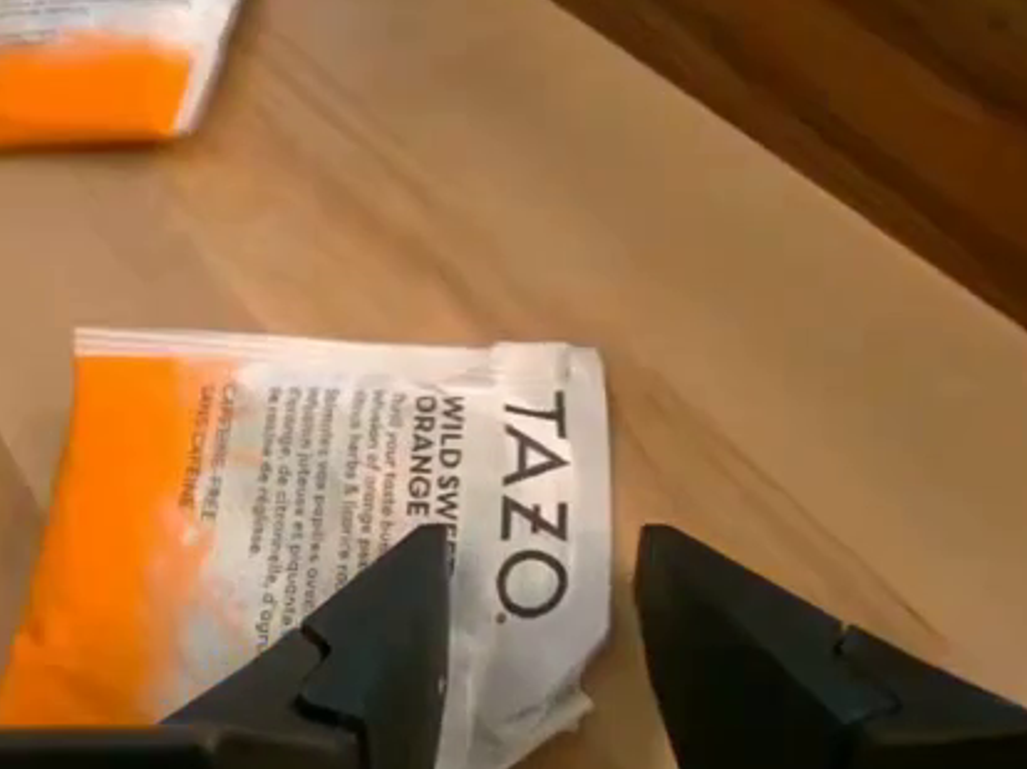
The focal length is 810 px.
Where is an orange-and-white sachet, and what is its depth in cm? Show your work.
Position in the image: (303, 542)
Edge pixels: (55, 496), (608, 590)
Size in pixels = sqrt((608 - 55)^2 + (590 - 496)^2) = 561 px
Actual size ≈ 8.1 cm
Distance = focal length * actual size / size in pixels = 810 * 8.1 / 561 = 11.7 cm
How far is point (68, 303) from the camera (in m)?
0.135
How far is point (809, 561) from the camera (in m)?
0.108
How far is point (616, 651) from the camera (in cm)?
10.6
